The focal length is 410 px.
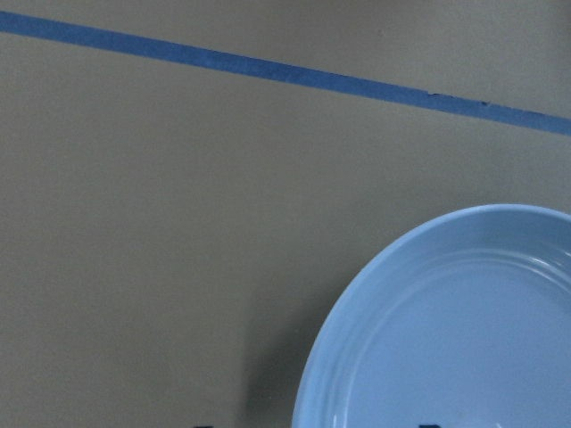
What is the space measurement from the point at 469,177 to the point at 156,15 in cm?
17.2

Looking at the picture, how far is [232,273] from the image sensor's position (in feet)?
0.597

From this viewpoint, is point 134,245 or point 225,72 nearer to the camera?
point 134,245

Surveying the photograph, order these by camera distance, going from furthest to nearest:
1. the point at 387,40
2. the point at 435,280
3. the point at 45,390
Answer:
the point at 387,40 → the point at 435,280 → the point at 45,390

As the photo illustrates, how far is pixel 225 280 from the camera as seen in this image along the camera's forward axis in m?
0.181

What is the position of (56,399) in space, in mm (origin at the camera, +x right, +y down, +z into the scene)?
(-90, 72, 162)

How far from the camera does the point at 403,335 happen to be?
0.181 meters

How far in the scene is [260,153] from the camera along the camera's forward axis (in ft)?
0.634

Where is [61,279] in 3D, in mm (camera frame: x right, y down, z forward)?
(-92, 26, 170)

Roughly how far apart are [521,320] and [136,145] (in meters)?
0.193

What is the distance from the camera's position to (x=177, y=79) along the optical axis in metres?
0.192

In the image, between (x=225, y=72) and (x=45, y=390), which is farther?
(x=225, y=72)

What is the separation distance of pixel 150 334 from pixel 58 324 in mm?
36

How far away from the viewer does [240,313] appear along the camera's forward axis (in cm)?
18.0

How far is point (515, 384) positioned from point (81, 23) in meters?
0.257

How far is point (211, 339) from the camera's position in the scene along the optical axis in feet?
0.577

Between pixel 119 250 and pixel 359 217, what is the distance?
4.27 inches

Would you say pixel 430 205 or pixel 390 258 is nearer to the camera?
pixel 390 258

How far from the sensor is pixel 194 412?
170 millimetres

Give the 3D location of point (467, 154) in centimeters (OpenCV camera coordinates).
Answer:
(9.3, -3.2, 21.2)

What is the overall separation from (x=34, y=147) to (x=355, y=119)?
14.5 centimetres

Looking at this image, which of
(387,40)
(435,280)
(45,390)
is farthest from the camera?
(387,40)

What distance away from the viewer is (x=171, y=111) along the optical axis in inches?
7.45
